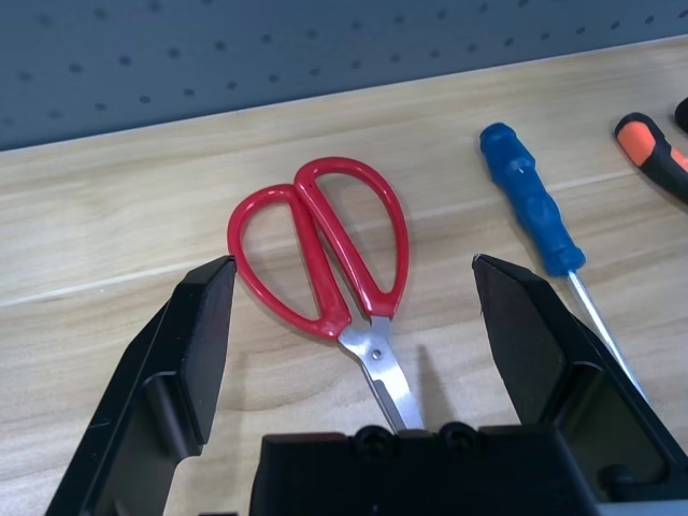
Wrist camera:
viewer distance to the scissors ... 206 mm.
